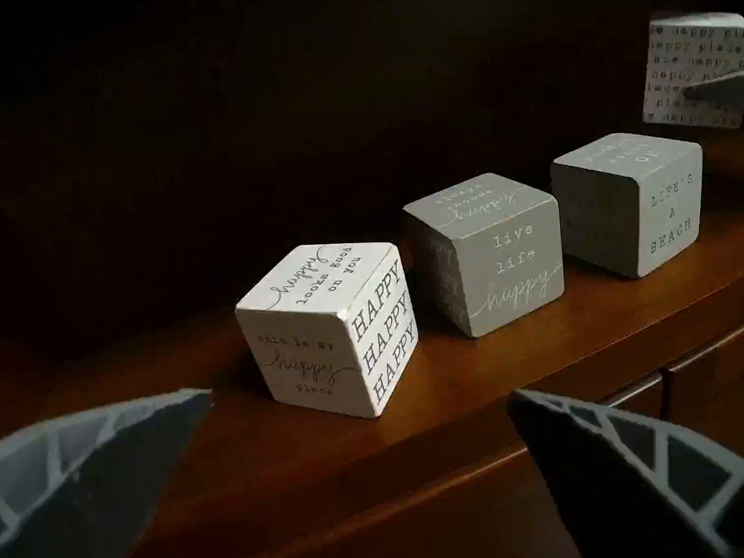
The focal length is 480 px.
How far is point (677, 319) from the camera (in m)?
0.279
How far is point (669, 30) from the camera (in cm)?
31.6
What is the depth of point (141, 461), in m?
0.092
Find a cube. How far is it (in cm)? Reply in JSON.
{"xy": [328, 326], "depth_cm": 25.1}
